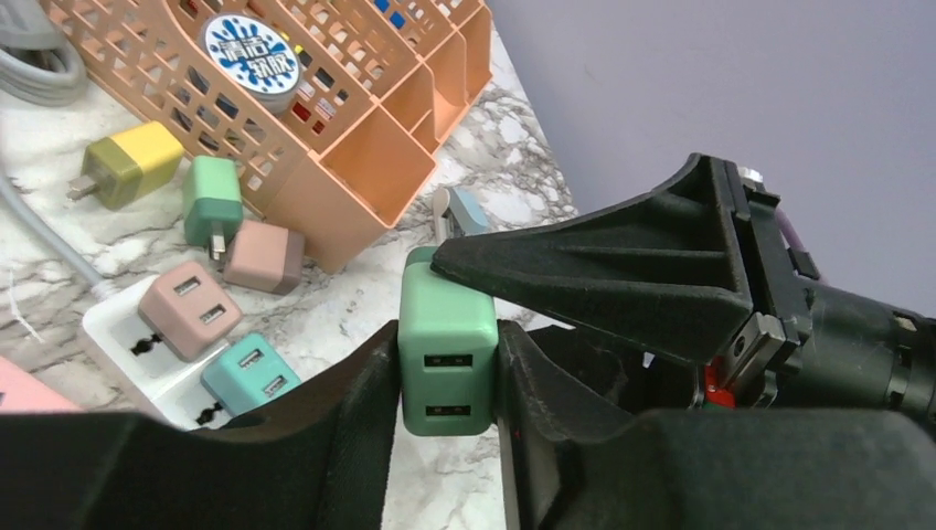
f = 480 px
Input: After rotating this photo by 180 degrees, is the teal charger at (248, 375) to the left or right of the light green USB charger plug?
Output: right
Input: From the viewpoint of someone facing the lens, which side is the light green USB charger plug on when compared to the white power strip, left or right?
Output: left
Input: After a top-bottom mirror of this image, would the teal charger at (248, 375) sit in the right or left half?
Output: left
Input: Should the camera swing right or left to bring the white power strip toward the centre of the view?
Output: left
